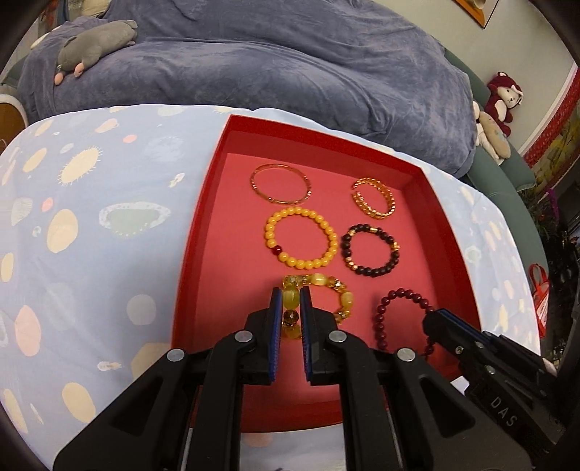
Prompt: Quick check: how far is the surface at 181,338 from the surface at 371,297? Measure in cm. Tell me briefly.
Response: Close to 15.3 centimetres.

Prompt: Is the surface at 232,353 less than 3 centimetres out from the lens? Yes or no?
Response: No

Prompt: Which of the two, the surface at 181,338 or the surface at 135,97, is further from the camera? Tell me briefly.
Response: My answer is the surface at 135,97.

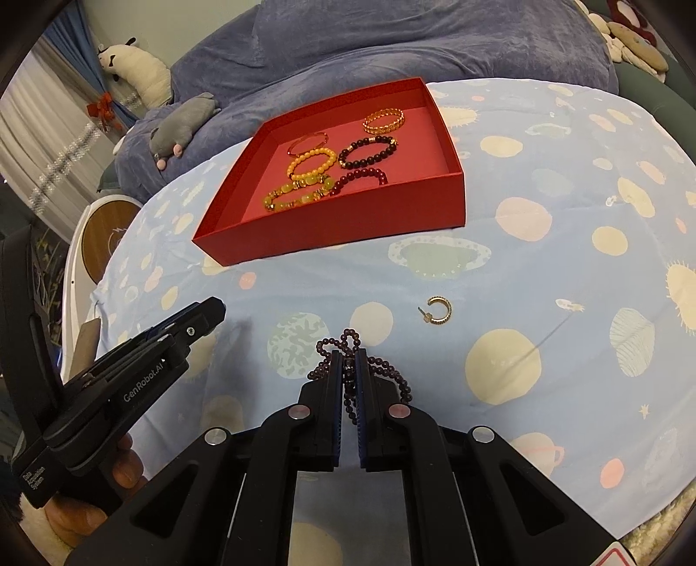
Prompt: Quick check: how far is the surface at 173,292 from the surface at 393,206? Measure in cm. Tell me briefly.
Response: Close to 27.9 centimetres.

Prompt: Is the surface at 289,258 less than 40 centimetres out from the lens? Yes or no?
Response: Yes

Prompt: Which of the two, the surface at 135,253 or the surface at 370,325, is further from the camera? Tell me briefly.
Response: My answer is the surface at 135,253.

